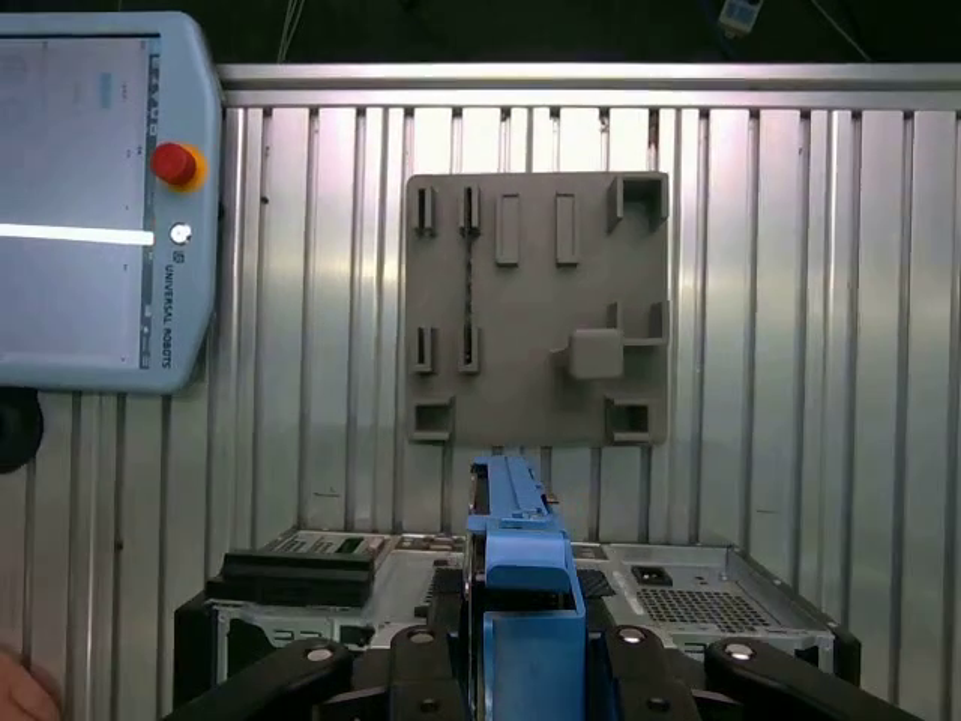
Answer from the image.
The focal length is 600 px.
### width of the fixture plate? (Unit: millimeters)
Approximately 203 mm.

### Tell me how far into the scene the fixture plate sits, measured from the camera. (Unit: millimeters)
473 mm, roughly.

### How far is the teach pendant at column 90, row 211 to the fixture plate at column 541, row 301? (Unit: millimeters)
Looks like 364 mm.

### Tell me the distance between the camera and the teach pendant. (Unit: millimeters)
About 467 mm from the camera.

